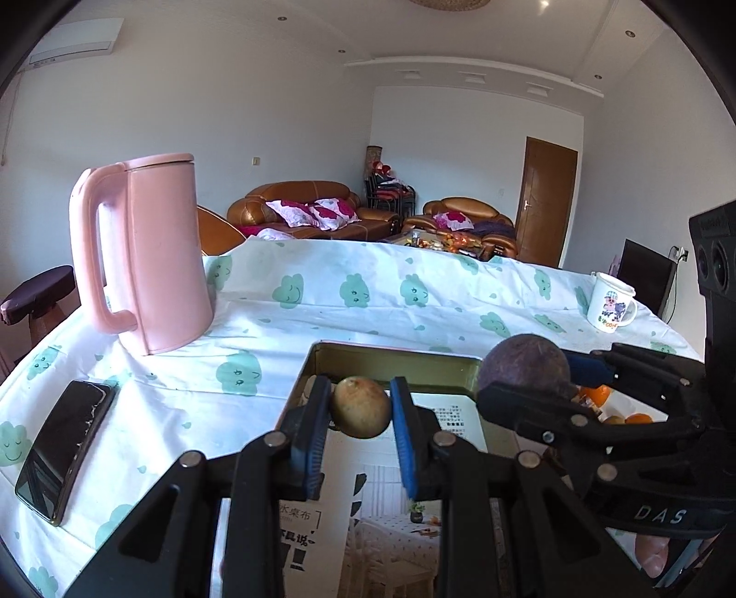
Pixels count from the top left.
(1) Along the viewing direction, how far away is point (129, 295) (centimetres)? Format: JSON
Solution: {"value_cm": 21.8}
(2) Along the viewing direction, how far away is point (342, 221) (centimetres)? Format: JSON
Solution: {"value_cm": 286.5}
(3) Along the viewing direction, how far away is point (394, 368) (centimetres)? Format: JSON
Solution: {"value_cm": 24.0}
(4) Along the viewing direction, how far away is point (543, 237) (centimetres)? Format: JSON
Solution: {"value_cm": 359.0}
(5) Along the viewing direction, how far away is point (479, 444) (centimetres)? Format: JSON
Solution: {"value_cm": 19.2}
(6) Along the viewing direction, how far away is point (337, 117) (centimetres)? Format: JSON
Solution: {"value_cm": 330.5}
